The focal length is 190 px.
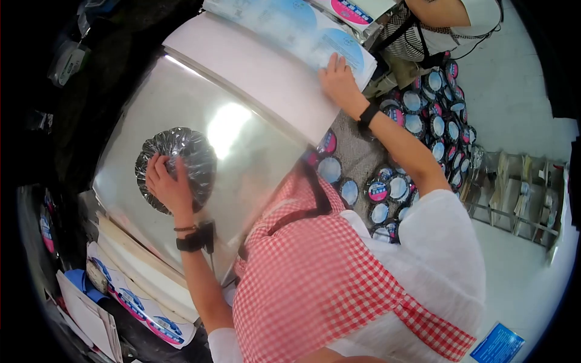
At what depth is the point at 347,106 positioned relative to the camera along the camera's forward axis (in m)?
0.355

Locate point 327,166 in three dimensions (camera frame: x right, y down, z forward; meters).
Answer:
(0.170, -0.109, 1.109)

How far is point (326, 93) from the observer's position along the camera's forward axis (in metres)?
0.383

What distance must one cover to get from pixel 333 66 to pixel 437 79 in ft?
4.139

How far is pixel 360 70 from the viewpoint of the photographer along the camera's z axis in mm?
388

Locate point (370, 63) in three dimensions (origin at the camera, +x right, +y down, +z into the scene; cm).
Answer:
(19.0, -32.0, 39.2)

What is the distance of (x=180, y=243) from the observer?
303 millimetres

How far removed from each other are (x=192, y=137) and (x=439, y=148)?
1574 millimetres

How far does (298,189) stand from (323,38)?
1.224ft

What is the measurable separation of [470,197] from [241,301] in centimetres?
259.3

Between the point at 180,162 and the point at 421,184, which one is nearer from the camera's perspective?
the point at 421,184

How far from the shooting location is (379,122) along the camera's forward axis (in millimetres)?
322

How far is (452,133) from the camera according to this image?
1.131m

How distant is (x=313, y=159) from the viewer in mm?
1039

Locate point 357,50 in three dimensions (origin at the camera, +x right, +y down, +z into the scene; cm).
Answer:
(15.0, -34.4, 37.1)

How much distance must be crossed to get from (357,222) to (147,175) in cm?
43.5

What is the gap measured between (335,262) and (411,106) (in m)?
1.314

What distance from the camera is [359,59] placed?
38.0 centimetres

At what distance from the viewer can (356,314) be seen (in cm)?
14.3
